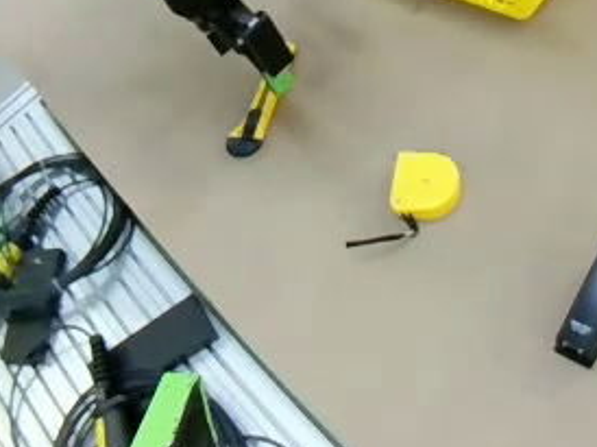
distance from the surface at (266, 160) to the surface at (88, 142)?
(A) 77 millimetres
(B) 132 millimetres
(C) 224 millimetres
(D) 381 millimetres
C
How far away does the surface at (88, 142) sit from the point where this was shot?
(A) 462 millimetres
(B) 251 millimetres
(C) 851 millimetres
C
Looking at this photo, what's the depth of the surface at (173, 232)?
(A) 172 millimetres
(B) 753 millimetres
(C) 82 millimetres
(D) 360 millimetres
B
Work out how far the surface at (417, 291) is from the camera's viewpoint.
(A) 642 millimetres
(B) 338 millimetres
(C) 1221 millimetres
A
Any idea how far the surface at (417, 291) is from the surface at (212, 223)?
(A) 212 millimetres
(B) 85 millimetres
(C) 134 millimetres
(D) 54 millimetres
A
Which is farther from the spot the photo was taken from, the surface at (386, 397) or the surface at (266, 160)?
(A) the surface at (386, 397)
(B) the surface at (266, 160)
B
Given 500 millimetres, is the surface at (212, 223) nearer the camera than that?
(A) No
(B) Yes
A
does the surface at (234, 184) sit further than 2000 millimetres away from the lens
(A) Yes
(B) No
B
